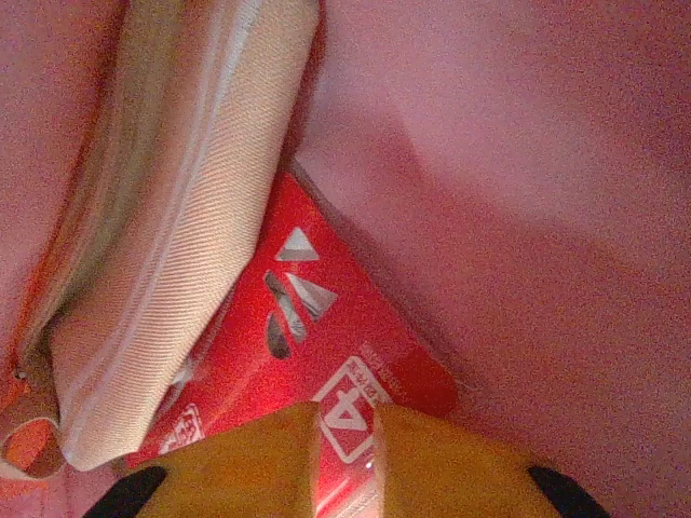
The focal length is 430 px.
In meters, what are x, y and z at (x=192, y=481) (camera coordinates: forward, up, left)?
(0.061, -0.032, 0.022)

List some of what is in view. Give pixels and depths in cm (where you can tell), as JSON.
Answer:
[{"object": "flat red packet", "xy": [324, 314]}, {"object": "beige zip pouch", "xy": [173, 237], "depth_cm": 10.9}, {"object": "bag", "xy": [362, 313]}]

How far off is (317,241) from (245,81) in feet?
0.140

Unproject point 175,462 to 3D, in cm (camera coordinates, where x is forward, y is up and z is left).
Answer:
(6.6, -3.1, 2.6)

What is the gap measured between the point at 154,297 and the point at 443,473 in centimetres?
8.6

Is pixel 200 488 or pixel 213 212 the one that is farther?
pixel 213 212

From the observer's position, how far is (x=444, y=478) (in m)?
0.061

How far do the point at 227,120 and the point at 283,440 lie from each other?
74 mm

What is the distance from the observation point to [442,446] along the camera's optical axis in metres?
0.071

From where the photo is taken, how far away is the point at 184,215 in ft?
0.352

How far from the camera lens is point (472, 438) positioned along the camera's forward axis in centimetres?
7.3

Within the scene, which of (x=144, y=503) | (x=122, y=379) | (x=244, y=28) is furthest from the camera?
(x=122, y=379)

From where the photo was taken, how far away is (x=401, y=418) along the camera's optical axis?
0.082 metres

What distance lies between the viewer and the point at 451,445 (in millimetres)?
71

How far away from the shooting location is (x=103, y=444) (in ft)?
0.407

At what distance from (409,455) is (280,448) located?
0.84 inches

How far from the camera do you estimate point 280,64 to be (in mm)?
102
